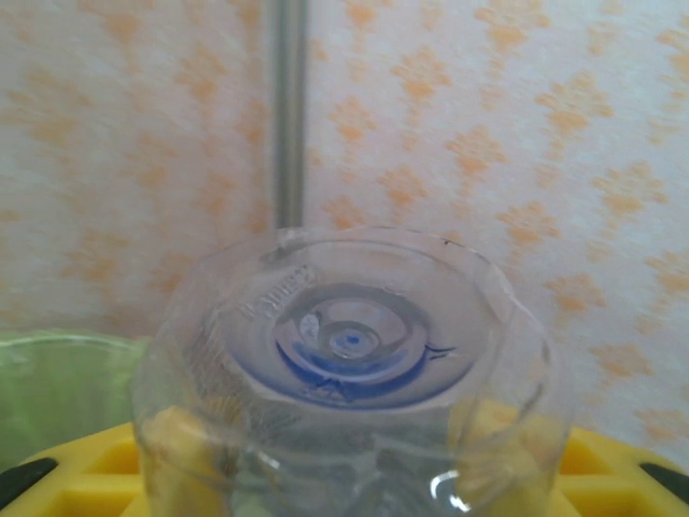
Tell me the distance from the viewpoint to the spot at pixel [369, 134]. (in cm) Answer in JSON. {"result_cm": 48.0}
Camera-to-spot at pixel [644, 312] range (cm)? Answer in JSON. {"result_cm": 42.4}
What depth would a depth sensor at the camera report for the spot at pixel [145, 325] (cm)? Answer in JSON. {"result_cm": 43.4}
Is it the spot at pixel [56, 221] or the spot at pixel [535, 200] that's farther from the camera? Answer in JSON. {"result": "spot at pixel [535, 200]"}
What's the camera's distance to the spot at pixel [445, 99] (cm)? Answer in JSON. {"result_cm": 42.1}
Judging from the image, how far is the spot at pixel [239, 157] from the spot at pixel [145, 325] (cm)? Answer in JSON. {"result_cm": 20.6}
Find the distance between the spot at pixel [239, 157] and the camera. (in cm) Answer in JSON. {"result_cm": 47.3}
